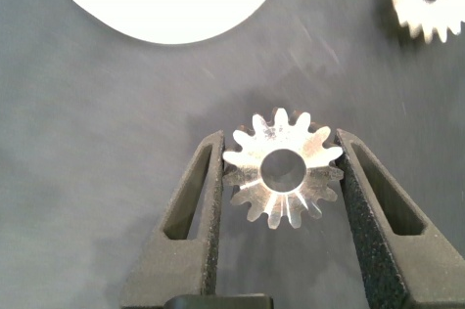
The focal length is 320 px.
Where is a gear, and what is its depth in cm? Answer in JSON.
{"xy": [288, 137], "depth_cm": 10.6}
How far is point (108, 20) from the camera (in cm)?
17.5
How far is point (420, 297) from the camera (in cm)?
6.2
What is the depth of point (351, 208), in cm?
9.9
